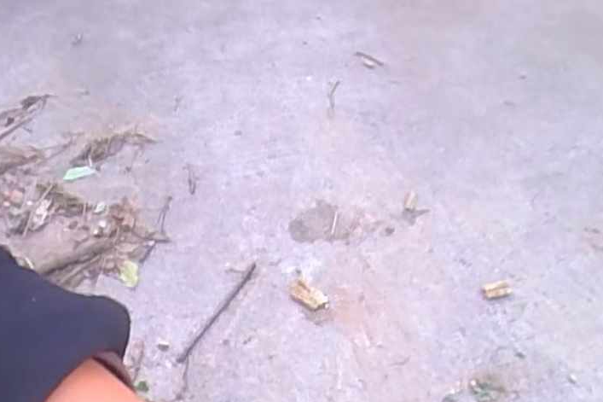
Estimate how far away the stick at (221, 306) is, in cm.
87.4
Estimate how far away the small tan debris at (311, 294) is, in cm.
87.5
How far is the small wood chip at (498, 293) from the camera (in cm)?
83.9
